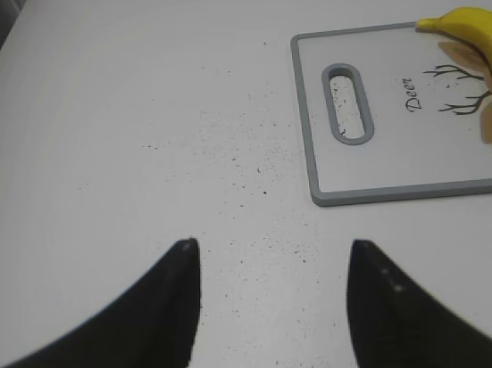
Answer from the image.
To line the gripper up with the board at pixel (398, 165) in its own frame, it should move 0.112 m right and 0.069 m down.
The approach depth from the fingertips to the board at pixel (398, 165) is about 0.258 m.
